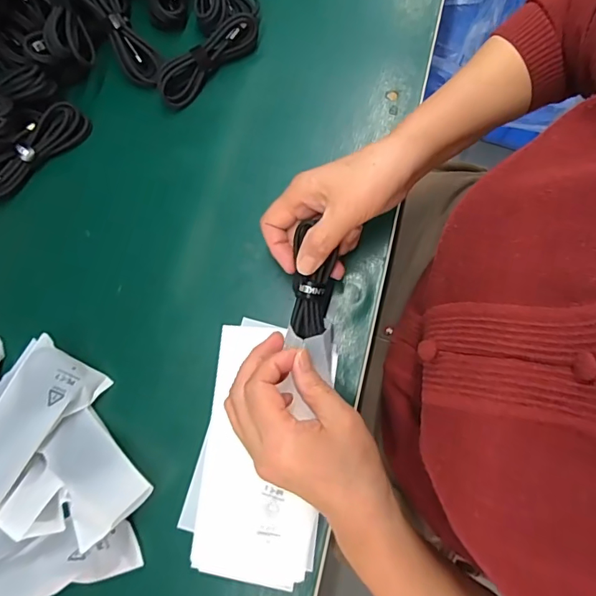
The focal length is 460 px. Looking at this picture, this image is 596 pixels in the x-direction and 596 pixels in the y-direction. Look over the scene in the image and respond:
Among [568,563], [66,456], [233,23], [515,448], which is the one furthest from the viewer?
[233,23]

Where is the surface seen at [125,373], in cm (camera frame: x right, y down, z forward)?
(-13.9, 5.7, 40.5)

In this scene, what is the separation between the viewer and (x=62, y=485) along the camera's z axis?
1.180ft

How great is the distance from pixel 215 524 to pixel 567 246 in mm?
320

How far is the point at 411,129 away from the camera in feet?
1.04

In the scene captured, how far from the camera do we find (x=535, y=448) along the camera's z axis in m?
0.20

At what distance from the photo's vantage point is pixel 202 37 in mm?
437

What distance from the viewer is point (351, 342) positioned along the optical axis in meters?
0.39

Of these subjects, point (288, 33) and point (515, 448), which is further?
point (288, 33)

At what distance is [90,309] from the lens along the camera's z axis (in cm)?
41.6

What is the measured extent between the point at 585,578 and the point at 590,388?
7.1 cm

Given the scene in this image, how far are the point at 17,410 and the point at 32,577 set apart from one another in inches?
4.37

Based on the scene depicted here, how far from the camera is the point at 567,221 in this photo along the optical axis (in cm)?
20.5

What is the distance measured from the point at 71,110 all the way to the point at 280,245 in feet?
0.81

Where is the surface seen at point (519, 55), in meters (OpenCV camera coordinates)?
(0.176, -0.192, 0.321)

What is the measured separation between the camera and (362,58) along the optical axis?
16.62 inches

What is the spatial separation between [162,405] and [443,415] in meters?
0.24

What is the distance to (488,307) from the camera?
237mm

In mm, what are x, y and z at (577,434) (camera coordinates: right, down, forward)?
(117, 55, 190)

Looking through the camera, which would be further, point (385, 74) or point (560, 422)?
point (385, 74)

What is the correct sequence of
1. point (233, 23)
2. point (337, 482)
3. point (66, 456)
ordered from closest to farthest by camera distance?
point (337, 482) → point (66, 456) → point (233, 23)

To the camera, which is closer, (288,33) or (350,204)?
(350,204)

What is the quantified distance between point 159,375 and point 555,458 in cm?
30.4
